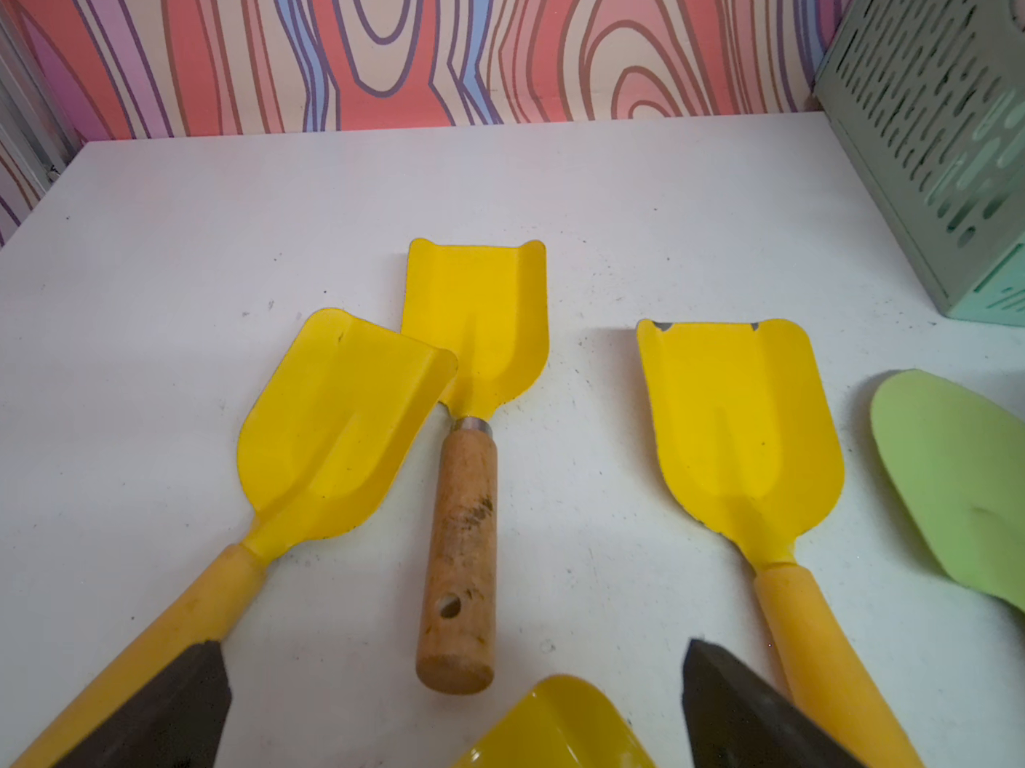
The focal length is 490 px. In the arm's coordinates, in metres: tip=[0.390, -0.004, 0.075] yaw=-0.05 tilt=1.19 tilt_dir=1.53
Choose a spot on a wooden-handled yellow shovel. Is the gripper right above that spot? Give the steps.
Wooden-handled yellow shovel: pixel (461, 450)
Where the gripper would land: (452, 733)
Gap right in the picture ~ 0.004 m
Gap up in the picture ~ 0.078 m
Picture right, in the arm's axes = (cos(yaw), sin(yaw)) = (cos(-0.05), sin(-0.05)) = (0.999, -0.050)
Picture up, in the arm's axes = (-sin(yaw), cos(yaw)) = (0.050, 0.999)
Move = gap right * picture right + gap up * picture up = 0.004 * (0.999, -0.050) + 0.078 * (0.050, 0.999) = (0.008, 0.078) m
Target = tip + move = (0.390, -0.004) + (0.008, 0.078) = (0.398, 0.074) m
Distance to move = sqrt(0.008**2 + 0.078**2) = 0.078 m
Lined up (within 0.02 m)? 0.078 >= 0.02, so no
